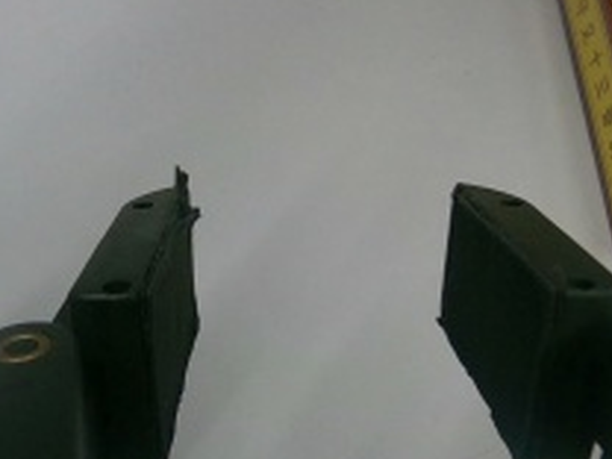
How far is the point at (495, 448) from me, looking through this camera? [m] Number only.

0.18

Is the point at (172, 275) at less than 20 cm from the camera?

Yes.

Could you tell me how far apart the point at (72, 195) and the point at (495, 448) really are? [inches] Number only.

6

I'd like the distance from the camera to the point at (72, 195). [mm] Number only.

185

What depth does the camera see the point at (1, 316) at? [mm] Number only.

167

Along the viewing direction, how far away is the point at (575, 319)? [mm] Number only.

78

